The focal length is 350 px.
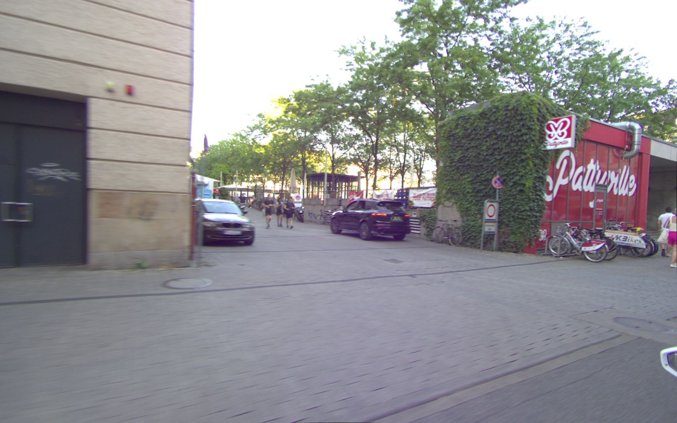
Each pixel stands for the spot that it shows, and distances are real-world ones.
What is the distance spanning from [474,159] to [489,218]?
2392mm

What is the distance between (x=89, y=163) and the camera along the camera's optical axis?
6362mm

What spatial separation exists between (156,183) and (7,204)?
2.48m

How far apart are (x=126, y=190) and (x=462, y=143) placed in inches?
461

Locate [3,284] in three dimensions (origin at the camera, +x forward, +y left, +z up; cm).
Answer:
(517, 503, -100)

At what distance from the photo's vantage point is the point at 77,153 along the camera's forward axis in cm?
677

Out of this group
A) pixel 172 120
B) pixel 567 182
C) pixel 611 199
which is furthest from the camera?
pixel 611 199

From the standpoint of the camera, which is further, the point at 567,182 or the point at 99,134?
the point at 567,182

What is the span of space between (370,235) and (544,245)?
682 centimetres

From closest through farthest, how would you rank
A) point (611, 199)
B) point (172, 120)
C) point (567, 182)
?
1. point (172, 120)
2. point (567, 182)
3. point (611, 199)

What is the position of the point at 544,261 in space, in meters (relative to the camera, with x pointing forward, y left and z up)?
(10.45, -6.11, -1.36)

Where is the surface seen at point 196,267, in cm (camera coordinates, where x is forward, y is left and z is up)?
(720, 299, -106)

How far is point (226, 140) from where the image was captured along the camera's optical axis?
6235 cm

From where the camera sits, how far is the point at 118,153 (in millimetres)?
6577

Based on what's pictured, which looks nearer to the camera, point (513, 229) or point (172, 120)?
point (172, 120)

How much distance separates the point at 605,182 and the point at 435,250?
920 cm

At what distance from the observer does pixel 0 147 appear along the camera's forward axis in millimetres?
6247

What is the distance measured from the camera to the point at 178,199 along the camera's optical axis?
7.14 metres

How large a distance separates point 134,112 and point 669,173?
29.8m

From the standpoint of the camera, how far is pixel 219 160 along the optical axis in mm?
66844

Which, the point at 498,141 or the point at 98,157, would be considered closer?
the point at 98,157

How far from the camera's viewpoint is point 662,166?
74.8ft

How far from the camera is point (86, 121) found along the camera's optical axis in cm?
630
